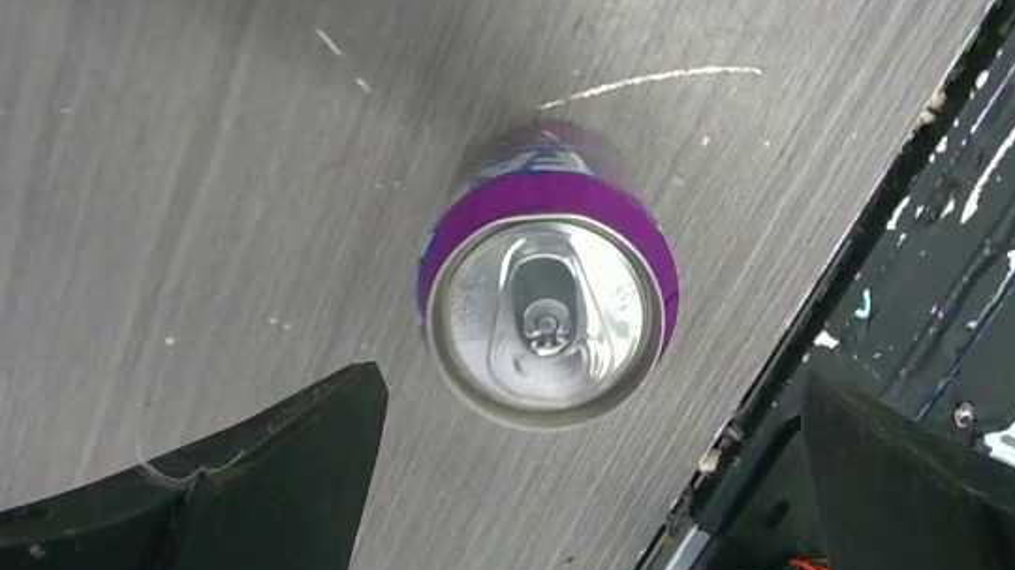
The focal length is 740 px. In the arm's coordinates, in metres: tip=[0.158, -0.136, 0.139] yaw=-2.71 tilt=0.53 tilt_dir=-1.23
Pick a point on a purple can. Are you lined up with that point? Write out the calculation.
Purple can: at (546, 268)
Where the gripper would land: (586, 339)
Gap right in the image: about -0.009 m
Gap up in the image: about 0.017 m
Image right, in the arm's axes = (cos(yaw), sin(yaw)) = (cos(-2.71), sin(-2.71)) = (-0.908, -0.418)
Image up, in the arm's axes = (-sin(yaw), cos(yaw)) = (0.418, -0.908)
Move = gap right * image right + gap up * image up = -0.009 * (-0.908, -0.418) + 0.017 * (0.418, -0.908) = (0.015, -0.012) m
New position = tip + move = (0.158, -0.136) + (0.015, -0.012) = (0.173, -0.148) m
Distance to move = sqrt(0.015^2 + (-0.012)^2) = 0.019 m
Lined up (within 0.02 m)? 0.019 < 0.02, so yes
